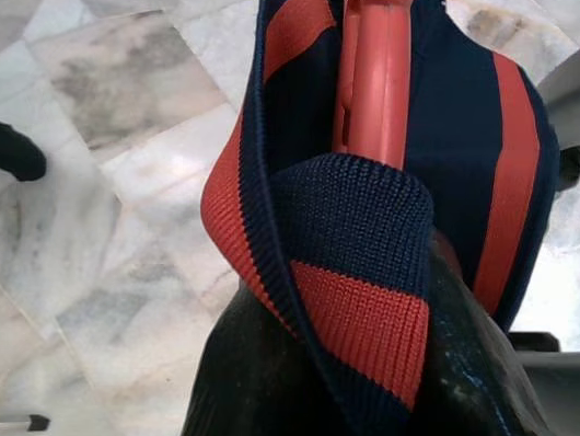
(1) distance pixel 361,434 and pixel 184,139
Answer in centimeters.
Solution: ~92.5 cm.
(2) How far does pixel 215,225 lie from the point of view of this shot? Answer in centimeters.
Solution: ~7.0 cm.
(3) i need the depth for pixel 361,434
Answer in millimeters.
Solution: ~53 mm.
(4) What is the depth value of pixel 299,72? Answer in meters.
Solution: ~0.096 m.
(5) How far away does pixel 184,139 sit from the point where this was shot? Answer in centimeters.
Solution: ~92.9 cm.
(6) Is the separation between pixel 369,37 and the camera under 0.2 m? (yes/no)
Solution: Yes.
